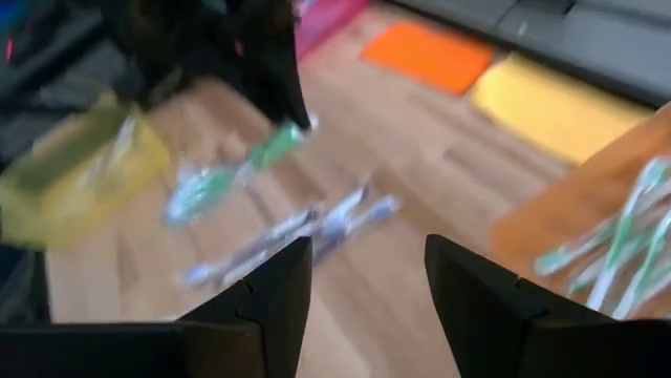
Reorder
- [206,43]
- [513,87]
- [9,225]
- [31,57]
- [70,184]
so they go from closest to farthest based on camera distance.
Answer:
1. [206,43]
2. [513,87]
3. [9,225]
4. [70,184]
5. [31,57]

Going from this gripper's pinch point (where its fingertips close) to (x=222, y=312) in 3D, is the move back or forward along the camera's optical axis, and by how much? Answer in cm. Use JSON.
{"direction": "back", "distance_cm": 4.9}

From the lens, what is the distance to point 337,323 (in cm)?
35.2

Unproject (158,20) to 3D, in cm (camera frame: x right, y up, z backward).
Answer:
(-10.9, 10.0, -19.9)

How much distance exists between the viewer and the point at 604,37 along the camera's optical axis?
152.5cm

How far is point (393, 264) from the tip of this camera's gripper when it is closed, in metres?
0.270

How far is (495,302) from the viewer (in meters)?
0.067

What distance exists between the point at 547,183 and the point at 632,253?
0.100 meters

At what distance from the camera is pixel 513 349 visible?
0.062m

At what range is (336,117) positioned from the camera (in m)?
0.514

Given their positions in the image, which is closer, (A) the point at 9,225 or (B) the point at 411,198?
(B) the point at 411,198

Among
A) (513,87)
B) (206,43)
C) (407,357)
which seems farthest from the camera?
(513,87)

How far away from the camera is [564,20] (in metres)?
1.649

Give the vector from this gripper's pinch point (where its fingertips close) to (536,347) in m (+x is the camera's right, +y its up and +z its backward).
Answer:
(0.022, -0.008, 0.054)

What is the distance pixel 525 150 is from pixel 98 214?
2.086ft

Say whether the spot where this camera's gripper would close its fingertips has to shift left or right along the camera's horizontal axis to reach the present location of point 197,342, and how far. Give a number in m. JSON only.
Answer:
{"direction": "left", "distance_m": 0.027}

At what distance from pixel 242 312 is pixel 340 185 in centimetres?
38.6

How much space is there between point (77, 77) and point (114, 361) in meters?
1.142

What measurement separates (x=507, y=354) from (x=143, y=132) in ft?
2.018

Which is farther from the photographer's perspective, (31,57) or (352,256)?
(31,57)

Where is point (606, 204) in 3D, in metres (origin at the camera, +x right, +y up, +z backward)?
(0.261, -0.015, -0.331)

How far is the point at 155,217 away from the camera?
1.676ft

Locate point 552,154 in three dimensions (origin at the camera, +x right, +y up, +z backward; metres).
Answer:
(0.237, 0.038, -0.380)

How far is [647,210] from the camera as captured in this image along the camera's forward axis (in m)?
0.303

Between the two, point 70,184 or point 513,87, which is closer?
point 513,87

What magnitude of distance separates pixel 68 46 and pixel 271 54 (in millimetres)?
955

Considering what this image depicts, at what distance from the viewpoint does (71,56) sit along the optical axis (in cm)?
86.6
